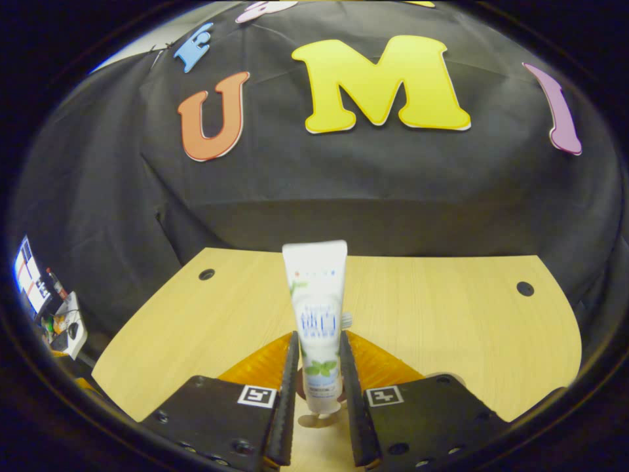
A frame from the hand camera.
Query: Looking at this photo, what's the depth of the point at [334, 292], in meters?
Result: approximately 0.12 meters
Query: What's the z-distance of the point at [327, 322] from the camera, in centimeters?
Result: approximately 12 centimeters
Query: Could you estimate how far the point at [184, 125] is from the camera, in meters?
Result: approximately 0.49 meters
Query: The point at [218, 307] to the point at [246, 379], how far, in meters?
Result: approximately 0.40 meters
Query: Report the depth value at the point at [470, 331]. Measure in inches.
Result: approximately 10 inches
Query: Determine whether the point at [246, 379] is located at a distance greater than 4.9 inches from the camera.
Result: no
